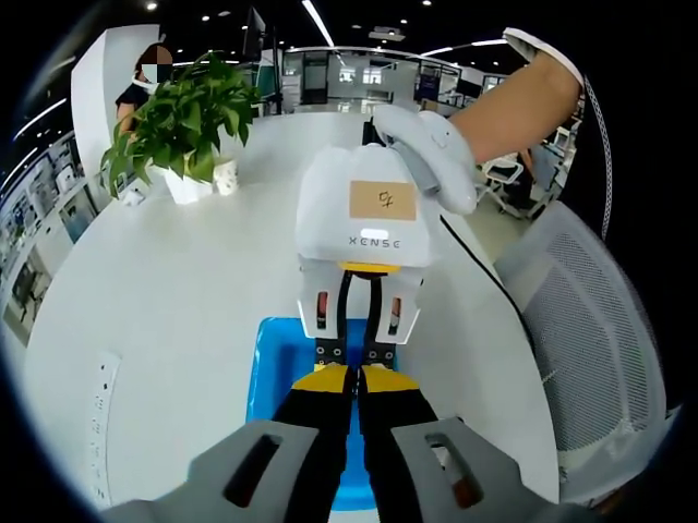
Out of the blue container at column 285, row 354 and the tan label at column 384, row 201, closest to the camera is the tan label.
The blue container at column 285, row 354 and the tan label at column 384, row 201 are 20 cm apart.
